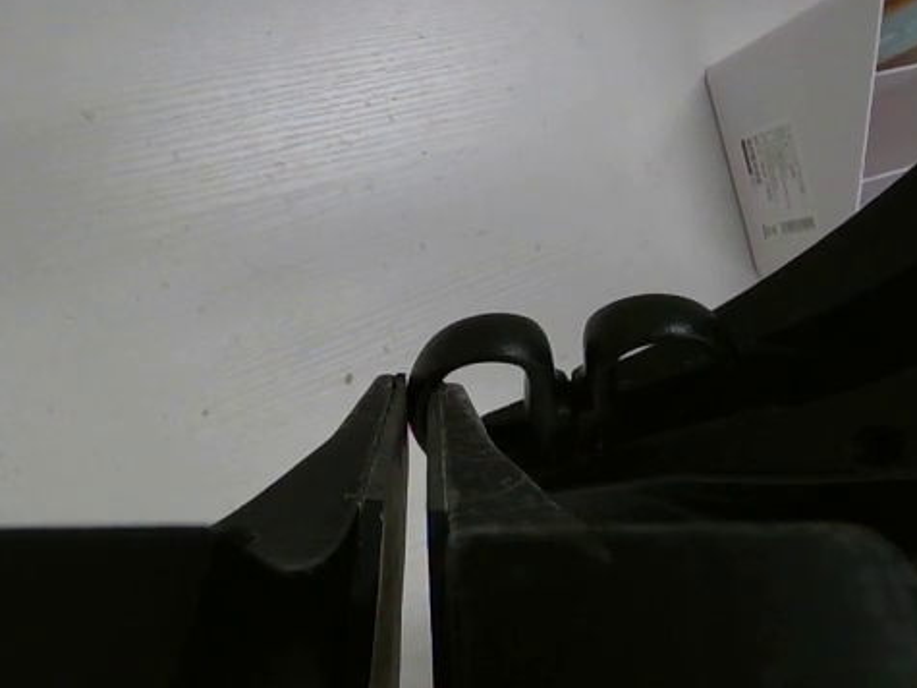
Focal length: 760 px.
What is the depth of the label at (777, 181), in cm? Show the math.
Physical span ≈ 6.3 cm
Edges: (767, 132), (789, 236)
Apparent span = √((789 - 767)² + (236 - 132)²) = 106 px
Distance = focal length · physical span / apparent span = 760 · 6.3 / 106 = 45.2 cm
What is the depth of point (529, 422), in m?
0.15
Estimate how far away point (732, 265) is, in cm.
47.5
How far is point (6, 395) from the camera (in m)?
0.33
